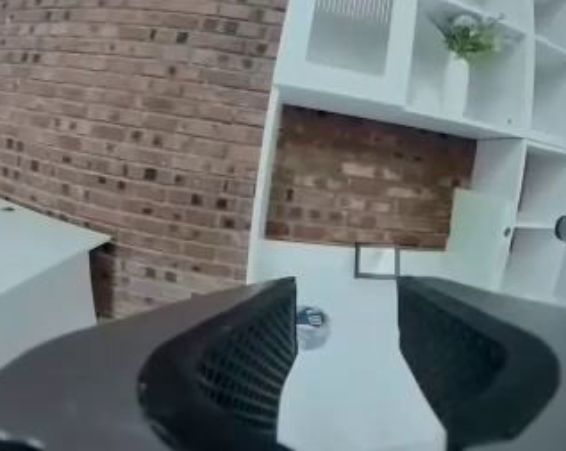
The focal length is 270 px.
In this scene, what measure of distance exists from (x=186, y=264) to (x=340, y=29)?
0.921 meters

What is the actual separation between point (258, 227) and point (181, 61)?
0.655 meters

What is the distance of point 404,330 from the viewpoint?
0.380 ft

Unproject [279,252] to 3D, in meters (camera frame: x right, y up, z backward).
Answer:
(-0.012, -0.086, -0.906)

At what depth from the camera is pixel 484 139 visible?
28.54 inches

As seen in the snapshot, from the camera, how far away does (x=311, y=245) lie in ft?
2.949

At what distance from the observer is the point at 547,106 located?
633mm

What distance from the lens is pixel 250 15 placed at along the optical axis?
757 millimetres

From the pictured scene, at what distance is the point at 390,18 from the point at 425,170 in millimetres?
591

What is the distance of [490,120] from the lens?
26.16 inches

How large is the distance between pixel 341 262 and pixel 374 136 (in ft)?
1.479

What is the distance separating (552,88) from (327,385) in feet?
3.936

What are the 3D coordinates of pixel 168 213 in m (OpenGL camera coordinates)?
(-0.404, 0.032, -0.972)

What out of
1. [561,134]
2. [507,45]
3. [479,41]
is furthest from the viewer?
[561,134]

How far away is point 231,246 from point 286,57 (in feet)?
2.226

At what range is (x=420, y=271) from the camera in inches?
35.65

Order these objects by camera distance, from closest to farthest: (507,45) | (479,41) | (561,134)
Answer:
(479,41), (507,45), (561,134)

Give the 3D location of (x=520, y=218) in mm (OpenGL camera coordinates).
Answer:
(877, -32, -790)

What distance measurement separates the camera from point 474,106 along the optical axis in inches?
28.81

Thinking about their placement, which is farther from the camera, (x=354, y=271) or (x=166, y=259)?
(x=166, y=259)

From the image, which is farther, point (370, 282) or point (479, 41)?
point (370, 282)

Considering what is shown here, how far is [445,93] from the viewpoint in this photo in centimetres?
58.0

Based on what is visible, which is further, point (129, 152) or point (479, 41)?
point (129, 152)
